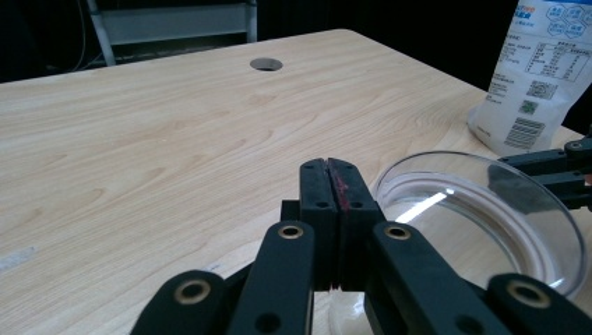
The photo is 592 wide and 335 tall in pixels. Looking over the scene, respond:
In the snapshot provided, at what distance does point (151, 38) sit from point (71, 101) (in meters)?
1.34

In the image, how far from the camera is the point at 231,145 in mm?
306

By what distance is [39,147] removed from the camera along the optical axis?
0.28m

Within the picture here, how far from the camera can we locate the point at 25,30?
3.704 feet

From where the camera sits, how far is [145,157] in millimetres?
283

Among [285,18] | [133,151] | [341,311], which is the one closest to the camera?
[341,311]

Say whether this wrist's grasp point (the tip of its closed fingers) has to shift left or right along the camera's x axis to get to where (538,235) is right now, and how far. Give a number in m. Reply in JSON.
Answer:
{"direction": "right", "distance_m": 0.082}

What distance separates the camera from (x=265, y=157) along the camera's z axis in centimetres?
29.9

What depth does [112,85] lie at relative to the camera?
37.2 centimetres

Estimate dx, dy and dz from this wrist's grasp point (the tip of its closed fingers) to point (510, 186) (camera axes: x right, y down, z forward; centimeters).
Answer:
(8.8, 0.1, 2.3)

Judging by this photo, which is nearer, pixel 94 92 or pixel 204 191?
pixel 204 191

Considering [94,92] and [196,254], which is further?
[94,92]

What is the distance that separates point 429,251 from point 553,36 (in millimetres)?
321

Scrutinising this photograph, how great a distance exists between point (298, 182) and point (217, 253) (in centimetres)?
9.7

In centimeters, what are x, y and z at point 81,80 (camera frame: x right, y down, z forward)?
(-26.9, -11.0, 37.6)

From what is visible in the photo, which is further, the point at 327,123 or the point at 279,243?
the point at 327,123

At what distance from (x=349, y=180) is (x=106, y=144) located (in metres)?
0.28

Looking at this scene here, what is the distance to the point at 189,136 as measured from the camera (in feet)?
1.03

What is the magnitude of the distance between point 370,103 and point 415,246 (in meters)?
0.35

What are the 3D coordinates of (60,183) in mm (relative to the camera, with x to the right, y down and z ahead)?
(-196, 13, 250)

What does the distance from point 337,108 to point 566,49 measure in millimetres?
223

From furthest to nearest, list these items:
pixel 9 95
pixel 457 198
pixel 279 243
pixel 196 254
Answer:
1. pixel 9 95
2. pixel 196 254
3. pixel 457 198
4. pixel 279 243

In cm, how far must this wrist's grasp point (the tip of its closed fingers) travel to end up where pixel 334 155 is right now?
19.9

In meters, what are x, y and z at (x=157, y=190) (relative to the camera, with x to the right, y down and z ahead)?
(-0.117, 0.019, 0.254)

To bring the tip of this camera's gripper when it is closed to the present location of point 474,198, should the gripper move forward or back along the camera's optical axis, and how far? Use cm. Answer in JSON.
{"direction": "forward", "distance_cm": 2.4}

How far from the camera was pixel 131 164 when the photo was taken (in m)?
0.27

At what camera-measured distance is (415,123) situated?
1.213 feet
